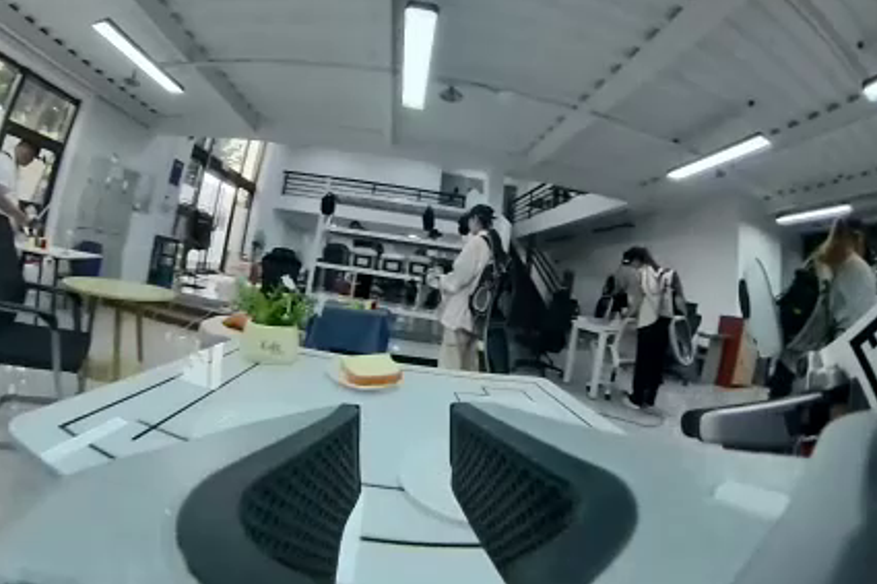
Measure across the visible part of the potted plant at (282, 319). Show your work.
Real span ~ 12.4 cm
Opposite edges: (248, 319), (306, 319)
Span in the image = 306 - 248 = 58 px
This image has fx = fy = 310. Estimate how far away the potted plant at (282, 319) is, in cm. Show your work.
Distance from the camera = focal length * real span / span in the image = 310 * 12.4 / 58 = 66.3 cm
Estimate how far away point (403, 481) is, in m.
0.281
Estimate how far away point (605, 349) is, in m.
2.974
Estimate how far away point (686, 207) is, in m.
4.140
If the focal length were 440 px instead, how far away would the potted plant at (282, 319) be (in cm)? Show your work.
Distance from the camera = focal length * real span / span in the image = 440 * 12.4 / 58 = 94.1 cm
